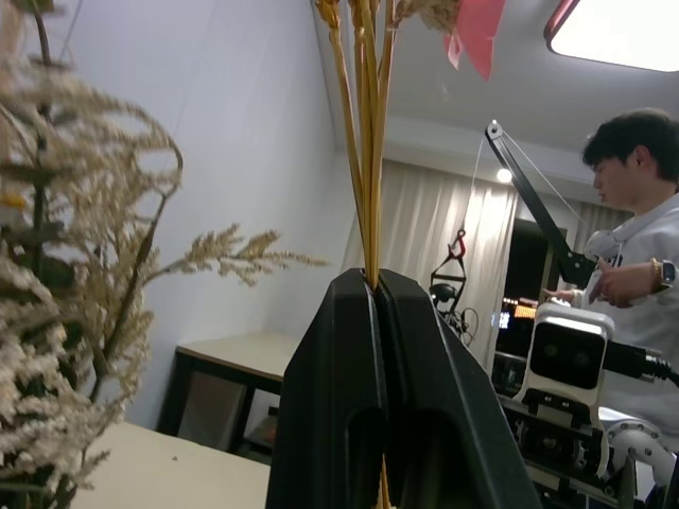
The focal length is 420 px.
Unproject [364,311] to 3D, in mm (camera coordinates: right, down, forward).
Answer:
(4, 9, 72)

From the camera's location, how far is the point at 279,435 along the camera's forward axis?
6.0cm

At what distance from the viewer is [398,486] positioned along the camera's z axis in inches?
2.54

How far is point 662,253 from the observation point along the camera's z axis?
937 mm

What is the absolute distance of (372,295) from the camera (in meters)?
0.083

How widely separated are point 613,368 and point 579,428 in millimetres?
37

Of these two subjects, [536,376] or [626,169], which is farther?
[626,169]

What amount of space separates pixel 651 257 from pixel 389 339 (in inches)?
44.09

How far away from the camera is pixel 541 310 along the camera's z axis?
23.8 cm

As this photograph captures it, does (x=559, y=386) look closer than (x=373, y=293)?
No

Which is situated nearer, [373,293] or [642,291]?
[373,293]

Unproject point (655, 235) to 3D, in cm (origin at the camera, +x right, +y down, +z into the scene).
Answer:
(71.4, -4.6, 93.6)

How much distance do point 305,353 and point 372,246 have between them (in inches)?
1.25

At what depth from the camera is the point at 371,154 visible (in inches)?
3.49

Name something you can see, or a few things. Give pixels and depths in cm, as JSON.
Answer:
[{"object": "stalks", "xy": [366, 158], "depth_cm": 8.9}, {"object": "person", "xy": [637, 224], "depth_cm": 95.7}]

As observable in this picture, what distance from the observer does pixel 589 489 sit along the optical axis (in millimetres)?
205

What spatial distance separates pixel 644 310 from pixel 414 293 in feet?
3.590

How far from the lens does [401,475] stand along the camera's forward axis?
0.064 metres
